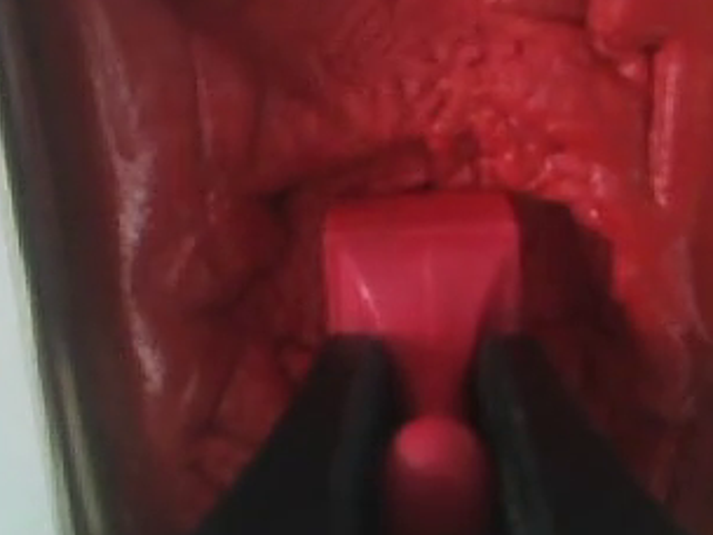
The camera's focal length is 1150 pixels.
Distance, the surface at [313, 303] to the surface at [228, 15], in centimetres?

approximately 3.5cm

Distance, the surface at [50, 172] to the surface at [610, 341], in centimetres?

approximately 6.7cm

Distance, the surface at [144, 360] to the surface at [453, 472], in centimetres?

approximately 4.8cm

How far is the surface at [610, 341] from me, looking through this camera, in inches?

approximately 5.4in

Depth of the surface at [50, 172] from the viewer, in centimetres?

approximately 13.1cm

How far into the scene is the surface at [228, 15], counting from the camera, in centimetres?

approximately 12.8cm

